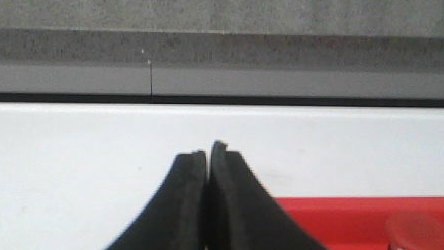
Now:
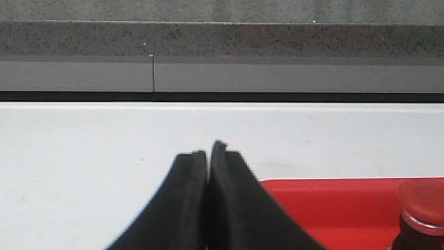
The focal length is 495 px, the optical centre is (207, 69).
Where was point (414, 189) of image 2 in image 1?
[402, 226]
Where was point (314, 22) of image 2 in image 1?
[311, 33]
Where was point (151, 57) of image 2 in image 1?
[148, 62]
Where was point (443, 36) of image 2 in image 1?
[439, 47]
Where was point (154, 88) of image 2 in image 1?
[152, 91]
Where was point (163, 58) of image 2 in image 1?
[161, 64]
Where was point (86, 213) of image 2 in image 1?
[85, 228]
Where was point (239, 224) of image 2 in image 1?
on the gripper
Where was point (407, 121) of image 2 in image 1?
[400, 130]
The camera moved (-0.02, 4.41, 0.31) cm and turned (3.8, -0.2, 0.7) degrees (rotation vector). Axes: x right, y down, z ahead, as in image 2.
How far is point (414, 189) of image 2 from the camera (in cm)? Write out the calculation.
In image 1: (402, 226)
Lens distortion: small
Without the rotation = (402, 226) rotated by (-3.8, 0.2, -0.7) degrees = (411, 261)
Shift in y = 261 - 189 = 72 px
Pixels from centre = 261 - 69 = 192 px
Depth = (focal length * move down - pixels from centre * move ahead) / shift = (495 * 4.41 - 192 * 0.31) / 72 = (2182.95 - 59.52) / 72 = 2123.43 / 72 = 29.5 cm
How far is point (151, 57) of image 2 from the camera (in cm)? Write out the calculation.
In image 1: (148, 62)
Lens distortion: small
Without the rotation = (148, 62) rotated by (-3.8, 0.2, -0.7) degrees = (150, 96)
Shift in y = 96 - 57 = 39 px
Pixels from centre = 96 - 69 = 27 px
Depth = (focal length * move down - pixels from centre * move ahead) / shift = (495 * 4.41 - 27 * 0.31) / 39 = (2182.95 - 8.37) / 39 = 2174.58 / 39 = 55.8 cm
